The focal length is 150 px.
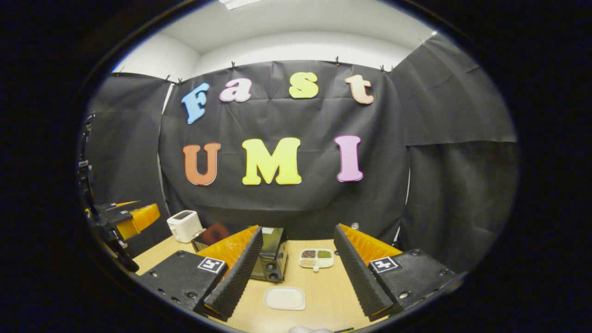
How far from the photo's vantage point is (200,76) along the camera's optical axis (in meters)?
0.807

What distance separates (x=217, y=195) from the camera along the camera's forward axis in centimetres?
83.5

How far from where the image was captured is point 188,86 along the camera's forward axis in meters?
0.793

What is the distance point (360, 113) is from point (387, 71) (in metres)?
0.673

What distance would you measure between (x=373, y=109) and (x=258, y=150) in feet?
2.677

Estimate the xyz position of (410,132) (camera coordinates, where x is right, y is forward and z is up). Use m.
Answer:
(0.762, 0.737, 0.286)

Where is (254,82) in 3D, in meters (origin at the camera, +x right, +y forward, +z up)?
(-0.305, 0.856, 0.711)

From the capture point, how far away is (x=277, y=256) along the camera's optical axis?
0.421 meters

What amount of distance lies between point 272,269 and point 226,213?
56.7 cm

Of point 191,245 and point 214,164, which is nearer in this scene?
point 191,245

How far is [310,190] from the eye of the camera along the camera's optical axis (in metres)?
0.837

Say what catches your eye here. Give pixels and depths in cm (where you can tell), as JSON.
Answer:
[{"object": "divided dish", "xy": [316, 258], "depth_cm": 57.7}, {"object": "wooden table", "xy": [323, 296]}]

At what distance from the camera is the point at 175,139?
0.815 m

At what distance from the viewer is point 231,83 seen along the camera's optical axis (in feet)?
2.759

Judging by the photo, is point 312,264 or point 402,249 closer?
point 312,264

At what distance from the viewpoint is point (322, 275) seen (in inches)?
18.36

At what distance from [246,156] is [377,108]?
0.939 metres

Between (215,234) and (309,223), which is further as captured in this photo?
(309,223)
